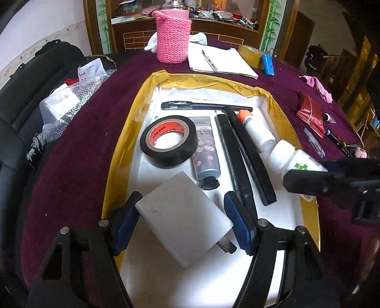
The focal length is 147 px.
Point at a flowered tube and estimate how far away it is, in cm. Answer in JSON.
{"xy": [205, 152], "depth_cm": 14.5}
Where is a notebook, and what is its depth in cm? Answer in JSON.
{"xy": [221, 61], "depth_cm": 31.2}
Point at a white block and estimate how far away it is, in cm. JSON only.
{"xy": [182, 217], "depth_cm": 8.9}
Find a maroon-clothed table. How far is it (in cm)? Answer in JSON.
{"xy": [76, 153], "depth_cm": 15.6}
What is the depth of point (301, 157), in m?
0.092
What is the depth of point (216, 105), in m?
0.199
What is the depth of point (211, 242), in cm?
7.9
